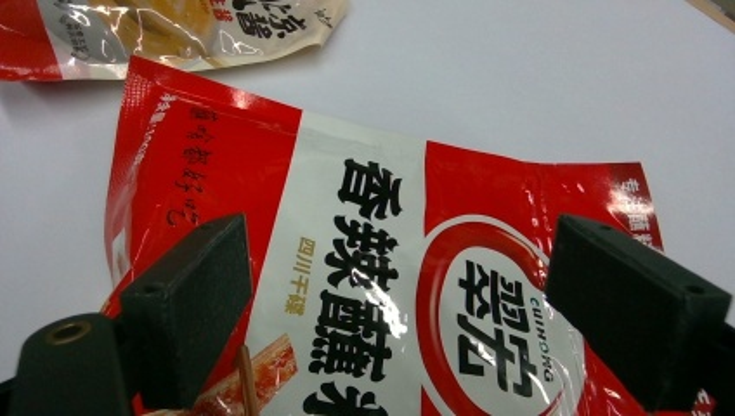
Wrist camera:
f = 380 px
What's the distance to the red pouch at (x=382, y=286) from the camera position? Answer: 13.3 cm
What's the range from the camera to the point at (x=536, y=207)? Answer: 16.8 cm
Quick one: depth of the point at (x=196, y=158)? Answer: 12.6 cm
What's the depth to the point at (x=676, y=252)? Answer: 17.6 cm
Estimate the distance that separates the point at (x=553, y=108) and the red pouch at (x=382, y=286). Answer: 15.1 cm
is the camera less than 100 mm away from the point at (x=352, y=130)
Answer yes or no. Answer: No
